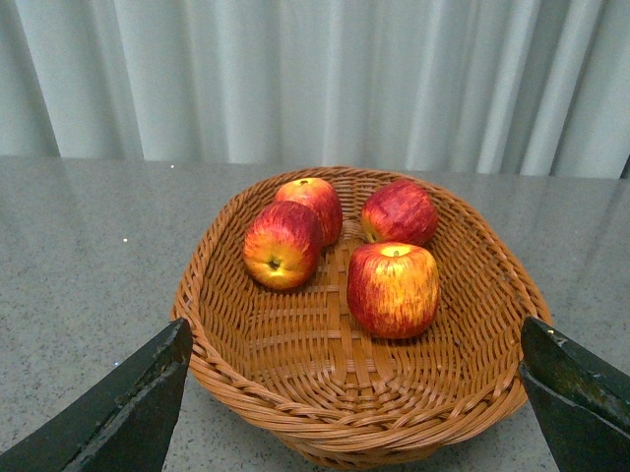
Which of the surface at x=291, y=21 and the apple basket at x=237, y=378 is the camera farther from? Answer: surface at x=291, y=21
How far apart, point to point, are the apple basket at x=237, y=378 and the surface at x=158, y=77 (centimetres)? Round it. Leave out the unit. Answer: 58
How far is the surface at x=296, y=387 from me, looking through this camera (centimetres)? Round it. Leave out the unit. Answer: 25
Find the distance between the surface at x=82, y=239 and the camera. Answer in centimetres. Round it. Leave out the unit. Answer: 44
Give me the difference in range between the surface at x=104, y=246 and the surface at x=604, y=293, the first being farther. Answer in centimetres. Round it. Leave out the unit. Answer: 6
